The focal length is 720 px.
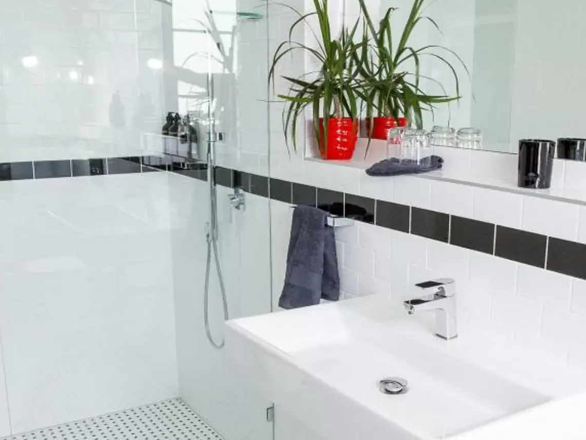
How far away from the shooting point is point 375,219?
2.26 meters

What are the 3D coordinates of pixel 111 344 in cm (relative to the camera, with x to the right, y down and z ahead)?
(-78, 55, 331)

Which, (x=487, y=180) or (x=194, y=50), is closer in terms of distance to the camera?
(x=487, y=180)

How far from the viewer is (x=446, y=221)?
196 cm

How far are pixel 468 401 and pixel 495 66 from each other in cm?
103

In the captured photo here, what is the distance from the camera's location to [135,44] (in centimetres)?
300

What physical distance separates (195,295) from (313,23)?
1353 mm

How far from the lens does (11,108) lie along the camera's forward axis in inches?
114

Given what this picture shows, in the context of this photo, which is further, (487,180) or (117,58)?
(117,58)

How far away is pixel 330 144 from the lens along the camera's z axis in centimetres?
242

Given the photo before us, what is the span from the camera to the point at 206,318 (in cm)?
321

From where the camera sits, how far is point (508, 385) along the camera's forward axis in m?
1.62

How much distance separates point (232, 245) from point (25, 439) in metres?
1.31

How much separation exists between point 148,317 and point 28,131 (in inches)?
36.8

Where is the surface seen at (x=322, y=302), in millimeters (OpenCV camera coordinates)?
(105, 270, 2335)

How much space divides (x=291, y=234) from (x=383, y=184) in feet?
1.60

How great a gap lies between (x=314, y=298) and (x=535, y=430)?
3.57ft

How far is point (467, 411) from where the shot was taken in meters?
1.68

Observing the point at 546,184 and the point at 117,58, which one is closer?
the point at 546,184

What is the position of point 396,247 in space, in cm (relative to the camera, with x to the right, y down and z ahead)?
(32, 9, 218)

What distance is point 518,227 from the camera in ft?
5.67
